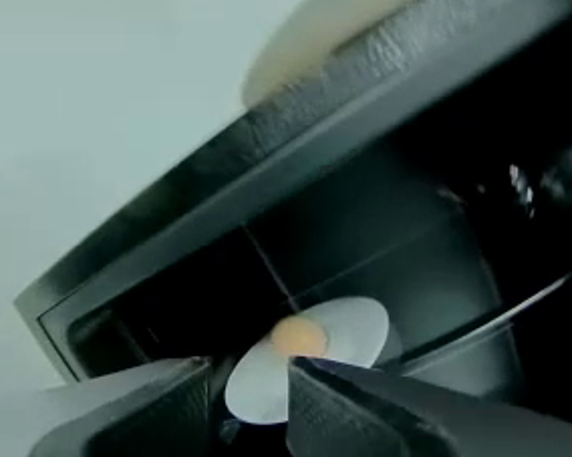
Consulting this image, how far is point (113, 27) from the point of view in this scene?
75.0cm

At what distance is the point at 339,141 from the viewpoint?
0.10 metres

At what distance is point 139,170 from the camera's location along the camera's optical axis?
2.255ft

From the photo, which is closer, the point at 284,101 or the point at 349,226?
the point at 284,101

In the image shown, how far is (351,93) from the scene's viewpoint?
97mm

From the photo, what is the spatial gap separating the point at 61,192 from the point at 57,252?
5.18 inches

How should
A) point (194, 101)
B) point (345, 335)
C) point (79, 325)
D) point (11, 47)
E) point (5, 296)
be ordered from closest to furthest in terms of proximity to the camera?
1. point (79, 325)
2. point (345, 335)
3. point (5, 296)
4. point (11, 47)
5. point (194, 101)

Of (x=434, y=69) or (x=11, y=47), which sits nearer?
(x=434, y=69)

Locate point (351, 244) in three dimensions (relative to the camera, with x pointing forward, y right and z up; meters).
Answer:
(0.424, 0.092, -0.023)

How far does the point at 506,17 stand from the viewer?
0.08m

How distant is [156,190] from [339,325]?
8.19 inches

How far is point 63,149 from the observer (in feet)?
1.82

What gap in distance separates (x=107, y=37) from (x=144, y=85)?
206 millimetres

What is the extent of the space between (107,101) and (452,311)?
87.5 centimetres

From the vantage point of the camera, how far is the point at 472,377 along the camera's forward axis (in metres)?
0.43

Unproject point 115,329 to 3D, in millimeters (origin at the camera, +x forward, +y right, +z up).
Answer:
(173, -107, -66)

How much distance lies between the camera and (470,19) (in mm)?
83

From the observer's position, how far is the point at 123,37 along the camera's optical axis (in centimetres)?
76.8

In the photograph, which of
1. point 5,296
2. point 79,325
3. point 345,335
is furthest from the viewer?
point 5,296

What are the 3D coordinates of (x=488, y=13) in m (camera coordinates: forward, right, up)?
(0.081, 0.072, 0.072)

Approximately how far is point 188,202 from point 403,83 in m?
0.09

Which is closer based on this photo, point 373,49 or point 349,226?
point 373,49

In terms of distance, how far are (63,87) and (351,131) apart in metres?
0.81
